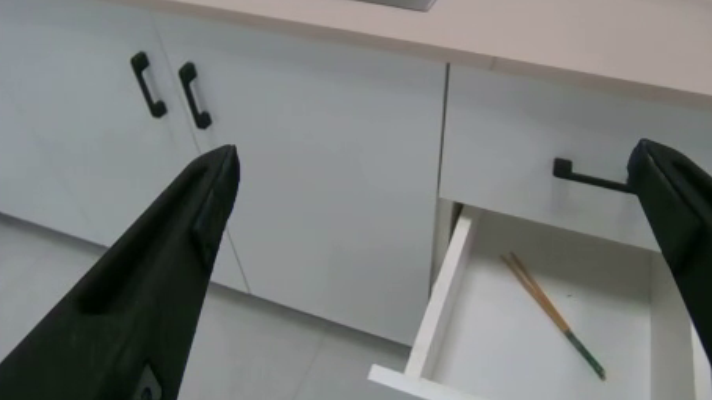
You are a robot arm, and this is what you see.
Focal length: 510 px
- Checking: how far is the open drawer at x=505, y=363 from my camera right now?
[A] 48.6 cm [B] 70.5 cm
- [B] 70.5 cm
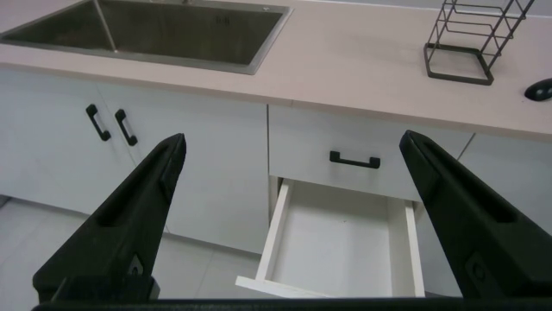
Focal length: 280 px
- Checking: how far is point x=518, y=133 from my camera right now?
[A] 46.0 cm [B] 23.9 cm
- [A] 46.0 cm
